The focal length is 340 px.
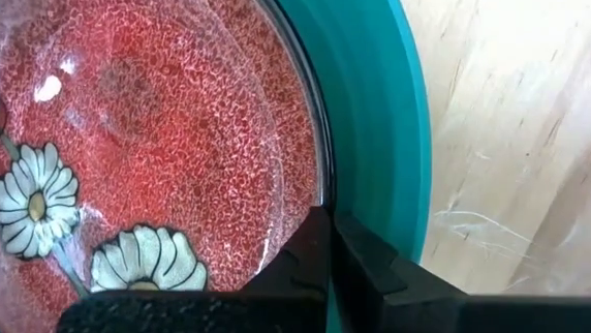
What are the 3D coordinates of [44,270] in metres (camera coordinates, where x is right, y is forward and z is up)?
(-0.123, 0.159, -0.051)

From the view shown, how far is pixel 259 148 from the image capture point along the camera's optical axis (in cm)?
13.1

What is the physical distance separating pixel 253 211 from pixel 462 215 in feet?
0.261

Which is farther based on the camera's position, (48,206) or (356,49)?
(48,206)

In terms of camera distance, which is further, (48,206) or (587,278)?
(48,206)

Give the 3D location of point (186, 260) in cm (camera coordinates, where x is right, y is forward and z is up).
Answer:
(-4.8, 14.4, -4.1)

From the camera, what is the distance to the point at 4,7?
0.493 feet

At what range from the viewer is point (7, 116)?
0.159 metres

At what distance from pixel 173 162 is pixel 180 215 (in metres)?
0.023

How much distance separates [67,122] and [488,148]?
17.9cm

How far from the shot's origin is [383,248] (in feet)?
0.249

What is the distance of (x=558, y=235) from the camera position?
0.384 feet

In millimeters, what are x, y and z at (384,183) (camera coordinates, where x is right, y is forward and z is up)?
(30, 112, -6)

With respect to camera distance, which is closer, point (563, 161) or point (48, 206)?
point (563, 161)

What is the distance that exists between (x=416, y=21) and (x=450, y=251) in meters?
0.087

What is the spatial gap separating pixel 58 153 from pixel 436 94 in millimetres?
169

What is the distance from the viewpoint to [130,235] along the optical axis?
5.86 inches

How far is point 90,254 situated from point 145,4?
0.115 m

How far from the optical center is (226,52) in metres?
0.129

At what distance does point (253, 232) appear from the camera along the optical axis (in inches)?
5.33

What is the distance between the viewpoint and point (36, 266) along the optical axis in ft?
0.523
